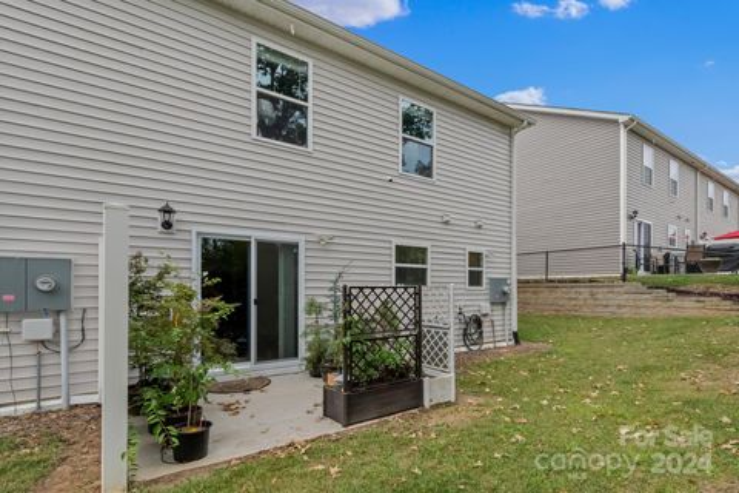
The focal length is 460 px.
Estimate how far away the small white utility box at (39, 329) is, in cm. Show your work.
Edge pixels: (21, 329), (54, 329)
Actual size ≈ 34.0 cm
Apparent size = 54 - 21 = 33 px
Distance = focal length × actual size / apparent size = 460 × 34.0 / 33 = 473.9 cm
